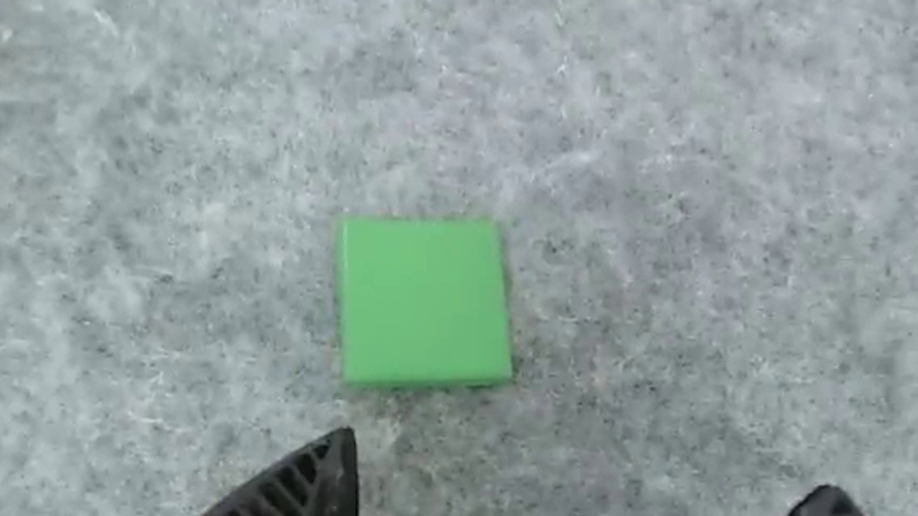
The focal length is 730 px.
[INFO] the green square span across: 3.7 centimetres.
